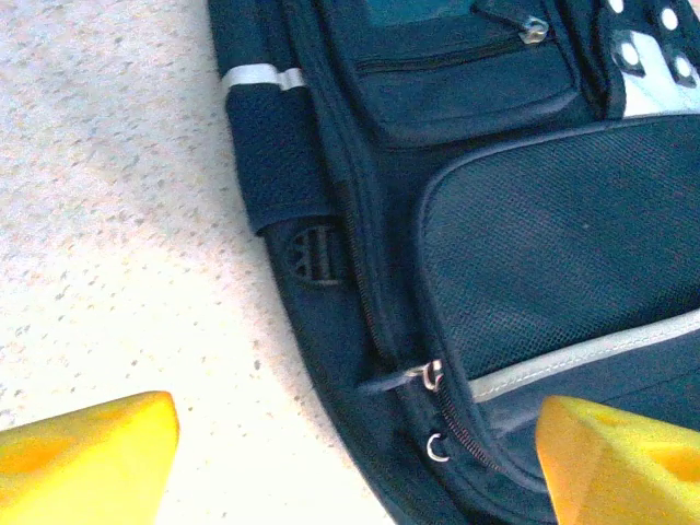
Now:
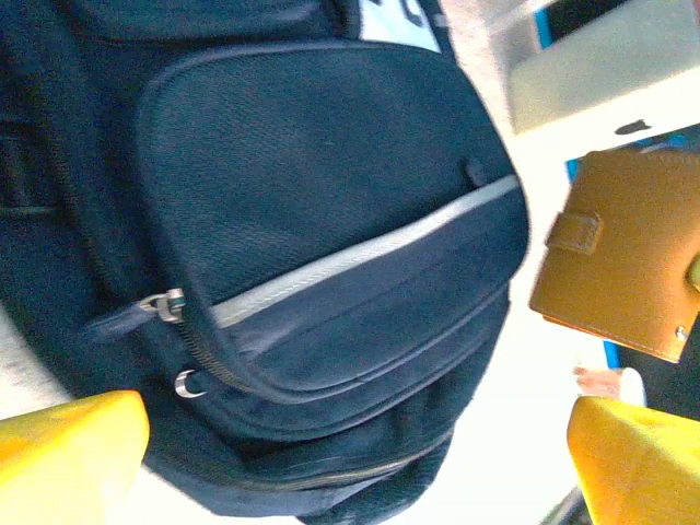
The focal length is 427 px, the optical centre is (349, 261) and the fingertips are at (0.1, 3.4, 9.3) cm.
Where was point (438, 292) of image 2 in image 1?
out of view
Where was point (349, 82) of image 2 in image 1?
[608, 163]
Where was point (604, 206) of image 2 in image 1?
out of view
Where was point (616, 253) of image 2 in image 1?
out of view
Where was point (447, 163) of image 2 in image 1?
out of view
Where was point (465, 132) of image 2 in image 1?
out of view
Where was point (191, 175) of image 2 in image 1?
[455, 260]
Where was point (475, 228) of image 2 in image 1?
out of view
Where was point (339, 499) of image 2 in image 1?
out of view
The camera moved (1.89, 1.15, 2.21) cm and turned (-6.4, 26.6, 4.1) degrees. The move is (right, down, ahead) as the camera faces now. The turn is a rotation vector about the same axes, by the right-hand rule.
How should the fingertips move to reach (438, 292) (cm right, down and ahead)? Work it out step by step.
In image 1: out of view, so can't triangulate
Estimated depth ≈ 24.2 cm
Right of the camera = (x - centre x) · depth / focal length = (438 - 349) · 24.2 / 427 = 5.0 cm
Down from the camera = (y - centre y) · depth / focal length = (292 - 261) · 24.2 / 427 = 1.8 cm
From the fingertips = (right, down, depth) - fingertips = (5.0, 1.8, 24.2) - (0.1, 3.4, 9.3) = (4.9, -1.6, 14.9) cm
Between the fingers? no
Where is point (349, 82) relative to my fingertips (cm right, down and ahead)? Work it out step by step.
In image 1: (608, 163)
Lens distortion: small
With the camera's turn undone = (608, 163) rotated by (6.4, -26.6, -4.1) degrees = (380, 119)
Disparity in y = 119 - 82 = 37 px
Pixels from centre = 119 - 261 = -142 px
Depth = (focal length · move down - pixels from centre · move ahead) / disparity = (427 · 1.15 - (-142) · 2.21) / 37 = (491.05 - (-313.82)) / 37 = 804.87 / 37 = 21.8 cm
Right of the camera = (x - centre x) · depth / focal length = (349 - 349) · 21.8 / 427 = 0.0 cm
Down from the camera = (y - centre y) · depth / focal length = (82 - 261) · 21.8 / 427 = -9.1 cm
From the fingertips = (right, down, depth) - fingertips = (0.0, -9.1, 21.8) - (0.1, 3.4, 9.3) = (-0.1, -12.5, 12.5) cm
Between the fingers? no
